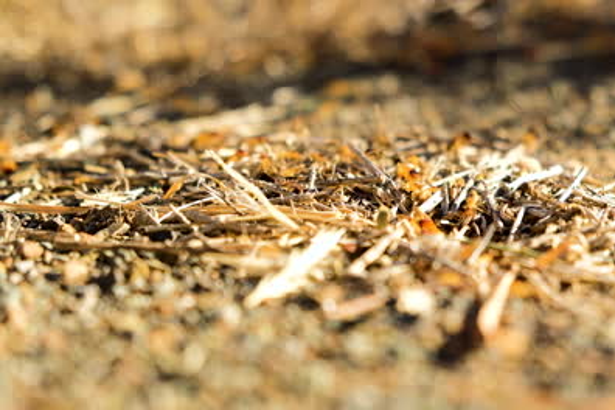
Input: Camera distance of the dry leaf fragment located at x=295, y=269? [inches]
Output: 9.2 inches from the camera.
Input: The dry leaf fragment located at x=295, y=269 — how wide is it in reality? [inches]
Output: 0.3 inches, roughly.
